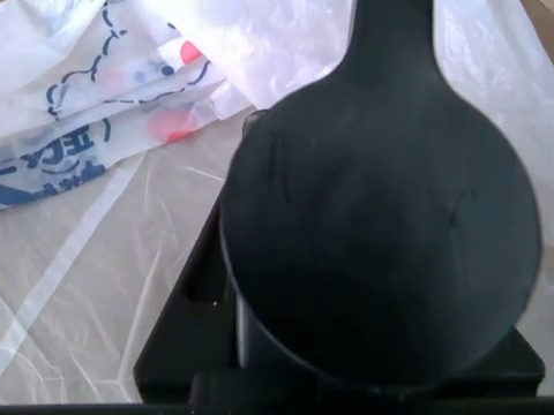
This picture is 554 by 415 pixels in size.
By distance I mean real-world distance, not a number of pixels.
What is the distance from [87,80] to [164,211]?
72 millimetres

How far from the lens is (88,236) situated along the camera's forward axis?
0.173 m

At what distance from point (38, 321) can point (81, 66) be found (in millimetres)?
116

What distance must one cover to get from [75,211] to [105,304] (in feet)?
0.151

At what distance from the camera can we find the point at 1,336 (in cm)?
15.9

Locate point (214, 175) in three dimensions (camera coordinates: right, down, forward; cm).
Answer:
(-3.0, -1.5, 17.9)

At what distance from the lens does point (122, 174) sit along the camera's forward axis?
0.180m

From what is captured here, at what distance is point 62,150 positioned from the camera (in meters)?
0.178

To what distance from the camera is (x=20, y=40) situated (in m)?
0.159

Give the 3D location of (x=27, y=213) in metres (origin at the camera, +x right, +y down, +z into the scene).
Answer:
(-0.115, 0.003, 0.172)

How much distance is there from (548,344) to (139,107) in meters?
0.233

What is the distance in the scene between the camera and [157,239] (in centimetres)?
17.4

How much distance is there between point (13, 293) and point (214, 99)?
0.126 metres

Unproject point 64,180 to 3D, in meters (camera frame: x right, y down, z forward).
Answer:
(-0.100, -0.013, 0.177)

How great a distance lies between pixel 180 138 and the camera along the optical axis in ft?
0.599

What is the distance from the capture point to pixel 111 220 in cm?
17.5

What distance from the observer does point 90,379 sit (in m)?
0.158

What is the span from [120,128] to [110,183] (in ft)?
0.090
